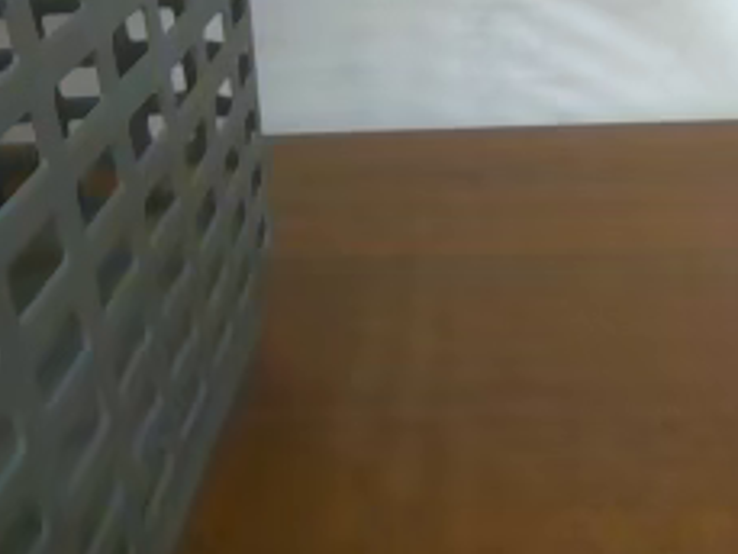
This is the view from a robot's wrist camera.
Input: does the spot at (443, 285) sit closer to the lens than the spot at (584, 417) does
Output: no
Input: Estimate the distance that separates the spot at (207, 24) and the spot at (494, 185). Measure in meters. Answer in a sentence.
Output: In the real scene, the spot at (207, 24) and the spot at (494, 185) are separated by 0.251 m, point to point.
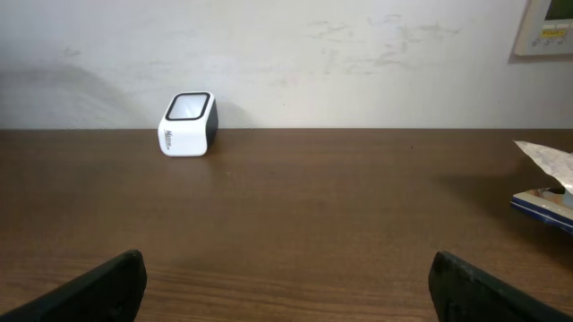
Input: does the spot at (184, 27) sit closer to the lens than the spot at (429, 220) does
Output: no
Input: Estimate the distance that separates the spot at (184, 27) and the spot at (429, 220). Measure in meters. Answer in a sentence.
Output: In the real scene, the spot at (184, 27) and the spot at (429, 220) are separated by 0.548 m, point to point.
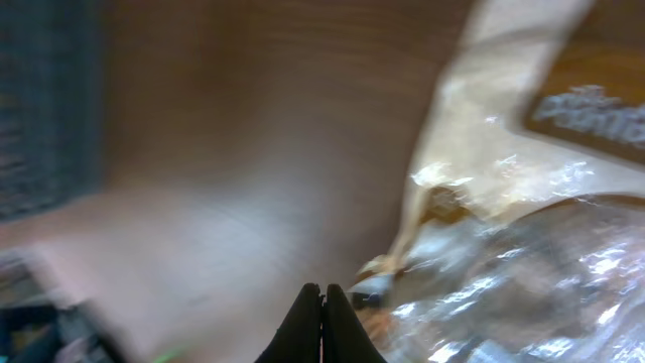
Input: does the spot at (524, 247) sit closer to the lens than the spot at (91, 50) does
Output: yes
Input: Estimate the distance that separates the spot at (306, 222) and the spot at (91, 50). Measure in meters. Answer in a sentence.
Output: In the real scene, the spot at (306, 222) and the spot at (91, 50) are separated by 0.403 m, point to point.
